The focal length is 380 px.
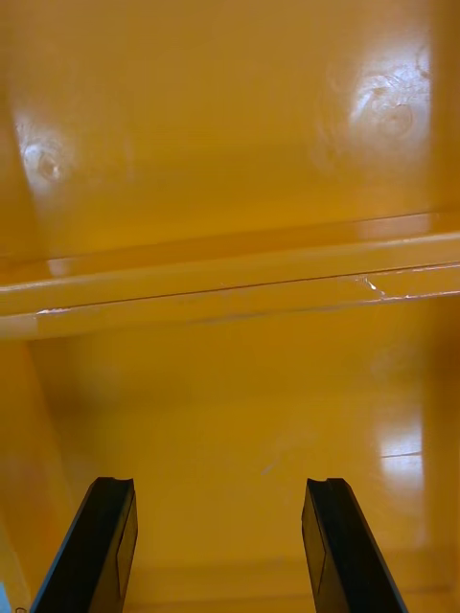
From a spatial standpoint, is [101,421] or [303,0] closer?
[303,0]

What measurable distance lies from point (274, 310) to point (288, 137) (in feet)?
0.36

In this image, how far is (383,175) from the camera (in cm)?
23.0

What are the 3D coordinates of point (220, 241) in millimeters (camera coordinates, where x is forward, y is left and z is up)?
(228, 1, 39)

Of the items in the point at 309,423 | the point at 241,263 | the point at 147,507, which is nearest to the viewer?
the point at 241,263

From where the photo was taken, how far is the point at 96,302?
18.9 cm

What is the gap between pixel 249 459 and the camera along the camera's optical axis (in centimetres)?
28.4

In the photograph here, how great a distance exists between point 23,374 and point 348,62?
0.930ft

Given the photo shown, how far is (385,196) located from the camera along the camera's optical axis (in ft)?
0.76

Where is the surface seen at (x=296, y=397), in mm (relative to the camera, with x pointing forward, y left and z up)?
(270, -53, -65)

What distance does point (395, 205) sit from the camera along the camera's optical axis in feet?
0.77

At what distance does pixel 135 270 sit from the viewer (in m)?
0.18

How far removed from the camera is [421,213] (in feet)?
0.77

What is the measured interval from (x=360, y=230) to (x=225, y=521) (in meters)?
0.24

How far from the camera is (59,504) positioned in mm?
285

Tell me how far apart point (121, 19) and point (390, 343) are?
10.17 inches

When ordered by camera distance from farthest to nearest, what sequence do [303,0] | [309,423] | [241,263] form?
[309,423], [303,0], [241,263]

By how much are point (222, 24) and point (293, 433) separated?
266mm

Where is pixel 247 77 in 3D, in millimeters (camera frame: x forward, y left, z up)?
(217, -15, 133)

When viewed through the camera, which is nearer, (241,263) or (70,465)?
(241,263)

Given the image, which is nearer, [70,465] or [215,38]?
[215,38]

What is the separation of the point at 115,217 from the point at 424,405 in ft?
0.82

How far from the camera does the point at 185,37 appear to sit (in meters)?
0.21
